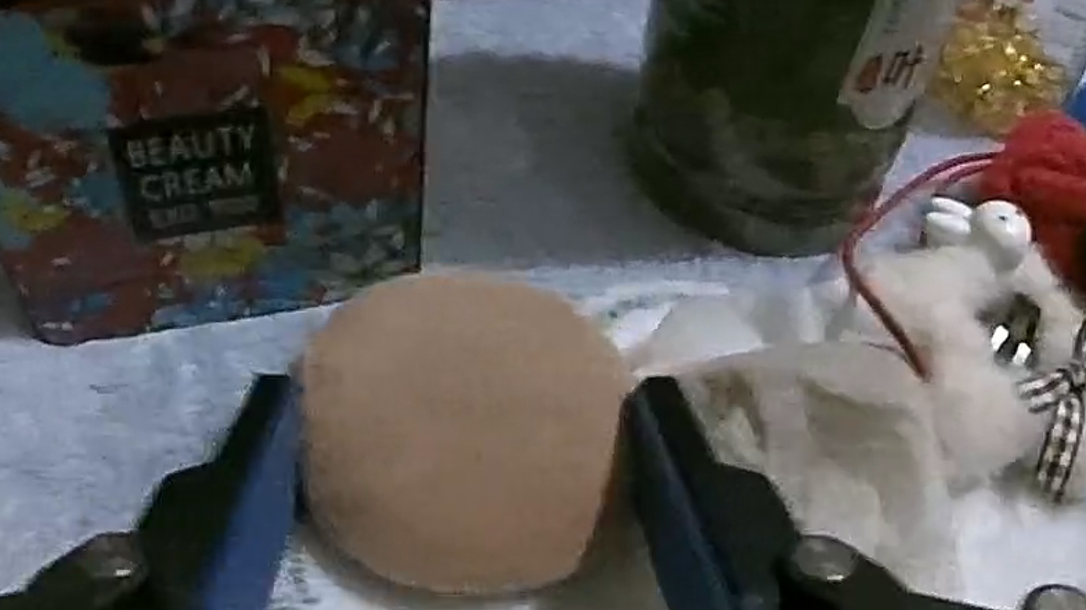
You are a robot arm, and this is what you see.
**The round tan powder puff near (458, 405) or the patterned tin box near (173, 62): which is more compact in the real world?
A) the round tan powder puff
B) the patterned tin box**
A)

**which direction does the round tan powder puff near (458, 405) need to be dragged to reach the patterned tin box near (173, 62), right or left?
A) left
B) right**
A)

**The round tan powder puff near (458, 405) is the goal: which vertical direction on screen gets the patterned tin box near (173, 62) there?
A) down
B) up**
A)

